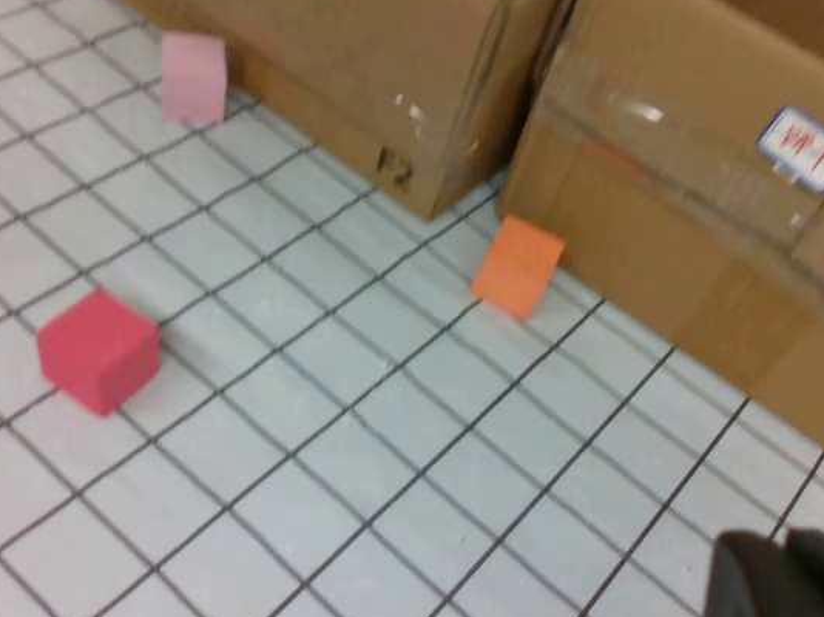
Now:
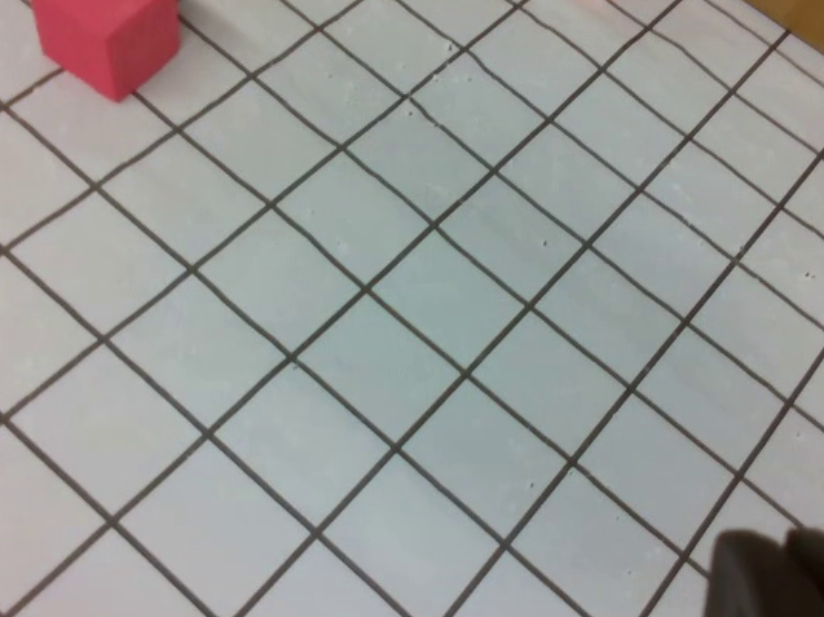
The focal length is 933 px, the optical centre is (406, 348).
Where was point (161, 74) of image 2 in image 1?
[142, 392]
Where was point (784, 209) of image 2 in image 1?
[669, 508]
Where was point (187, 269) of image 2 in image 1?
[150, 568]
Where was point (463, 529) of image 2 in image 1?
out of view
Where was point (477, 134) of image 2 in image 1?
[407, 441]
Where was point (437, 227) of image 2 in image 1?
[370, 526]
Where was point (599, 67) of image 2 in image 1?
[512, 381]
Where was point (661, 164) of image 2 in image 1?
[563, 467]
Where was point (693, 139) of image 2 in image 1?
[591, 445]
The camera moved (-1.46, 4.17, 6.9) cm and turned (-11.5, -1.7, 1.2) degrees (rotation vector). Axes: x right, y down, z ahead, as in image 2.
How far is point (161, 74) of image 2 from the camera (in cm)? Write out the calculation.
Match in image 1: (142, 392)
Lens distortion: small
Without the rotation = (142, 392) rotated by (11.5, 1.7, -1.2) degrees = (168, 209)
Disparity in y = 209 - 74 = 135 px
Pixels from centre = 209 - 348 = -139 px
Depth = (focal length * move down - pixels from centre * move ahead) / disparity = (933 * 4.17 - (-139) * 6.9) / 135 = (3890.61 - (-959.1)) / 135 = 4849.71 / 135 = 35.9 cm
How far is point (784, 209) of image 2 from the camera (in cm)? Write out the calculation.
Match in image 1: (669, 508)
Lens distortion: small
Without the rotation = (669, 508) rotated by (11.5, 1.7, -1.2) degrees = (697, 314)
Disparity in y = 314 - 209 = 105 px
Pixels from centre = 314 - 348 = -34 px
Depth = (focal length * move down - pixels from centre * move ahead) / disparity = (933 * 4.17 - (-34) * 6.9) / 105 = (3890.61 - (-234.6)) / 105 = 4125.21 / 105 = 39.3 cm
